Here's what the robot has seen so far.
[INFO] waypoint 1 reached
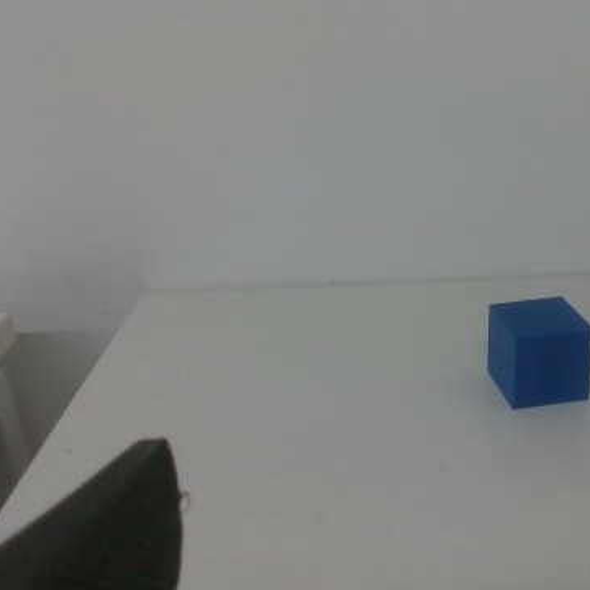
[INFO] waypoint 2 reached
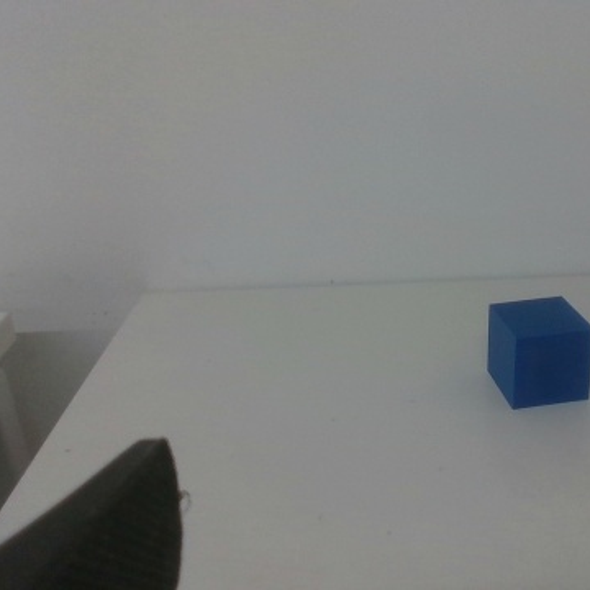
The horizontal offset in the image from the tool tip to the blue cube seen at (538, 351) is 9 centimetres right.
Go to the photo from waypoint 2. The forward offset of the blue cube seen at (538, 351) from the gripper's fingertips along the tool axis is 31 centimetres.
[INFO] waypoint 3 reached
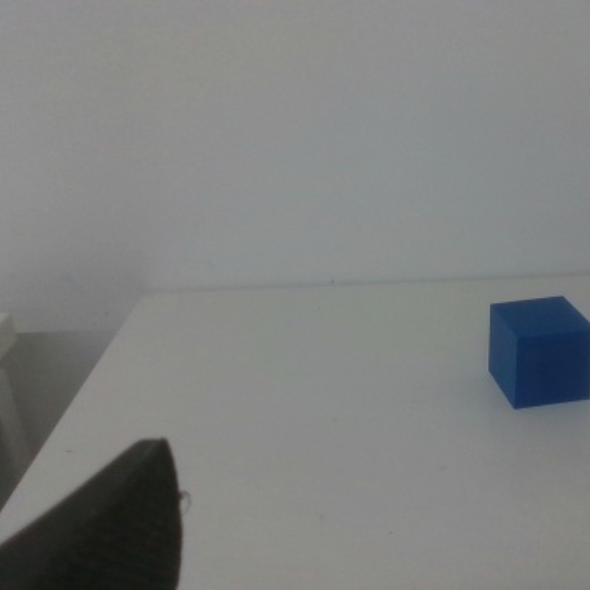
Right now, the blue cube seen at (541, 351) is 34 centimetres from the gripper tips.
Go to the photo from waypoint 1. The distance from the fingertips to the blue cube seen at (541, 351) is 34 centimetres.
